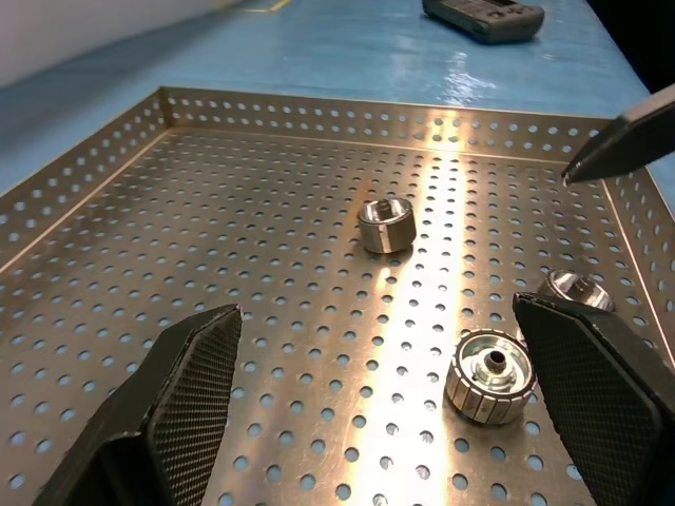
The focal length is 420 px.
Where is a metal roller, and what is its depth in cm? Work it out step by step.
Pixel: (490, 382)
Endpoints: (470, 417), (511, 336)
Span in pixels = sqrt((511 - 470)**2 + (417 - 336)**2) = 91 px
Physical span ~ 4.0 cm
Distance from the camera = focal length * physical span / span in pixels = 420 * 4.0 / 91 = 18.5 cm
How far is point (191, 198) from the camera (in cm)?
31.9
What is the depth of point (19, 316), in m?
0.243
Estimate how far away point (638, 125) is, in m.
0.162
